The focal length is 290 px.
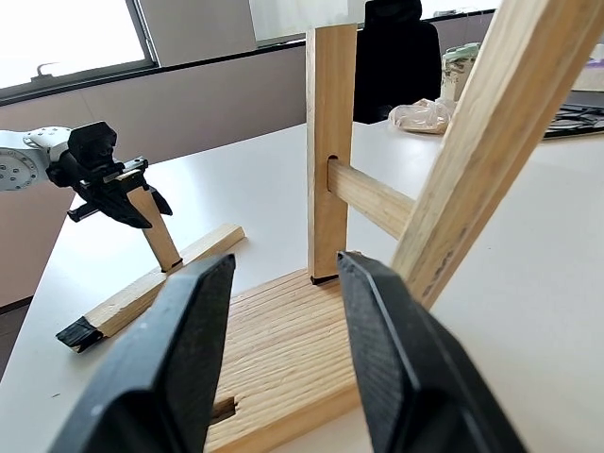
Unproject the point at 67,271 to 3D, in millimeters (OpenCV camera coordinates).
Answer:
(-324, 40, 405)

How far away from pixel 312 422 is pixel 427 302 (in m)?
0.108

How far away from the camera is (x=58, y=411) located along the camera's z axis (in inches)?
9.18

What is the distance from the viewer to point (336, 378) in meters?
0.185

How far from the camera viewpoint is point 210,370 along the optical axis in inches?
2.97

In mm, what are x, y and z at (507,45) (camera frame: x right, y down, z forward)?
(68, -63, 91)

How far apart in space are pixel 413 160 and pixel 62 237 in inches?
24.54

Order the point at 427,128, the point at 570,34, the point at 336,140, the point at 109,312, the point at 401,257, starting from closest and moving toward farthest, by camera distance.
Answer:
the point at 570,34
the point at 401,257
the point at 336,140
the point at 109,312
the point at 427,128

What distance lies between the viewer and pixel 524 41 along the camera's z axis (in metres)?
0.087

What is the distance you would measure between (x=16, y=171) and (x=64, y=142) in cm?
6.2

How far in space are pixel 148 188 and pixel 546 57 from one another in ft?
1.101

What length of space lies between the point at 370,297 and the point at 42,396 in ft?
1.053

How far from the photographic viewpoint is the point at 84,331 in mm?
282

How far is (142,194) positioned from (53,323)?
0.178m

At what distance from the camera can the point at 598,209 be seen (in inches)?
12.35

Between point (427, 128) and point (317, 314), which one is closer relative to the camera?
point (317, 314)

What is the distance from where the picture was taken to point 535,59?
90 mm

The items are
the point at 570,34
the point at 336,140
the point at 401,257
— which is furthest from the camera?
the point at 336,140

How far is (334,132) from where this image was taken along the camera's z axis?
212 mm

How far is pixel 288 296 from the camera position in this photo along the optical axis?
24.8cm

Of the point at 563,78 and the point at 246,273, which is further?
the point at 246,273

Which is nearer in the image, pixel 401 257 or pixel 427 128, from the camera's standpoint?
pixel 401 257

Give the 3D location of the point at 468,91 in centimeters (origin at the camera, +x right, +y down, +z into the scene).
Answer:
(6.3, -5.5, 10.5)
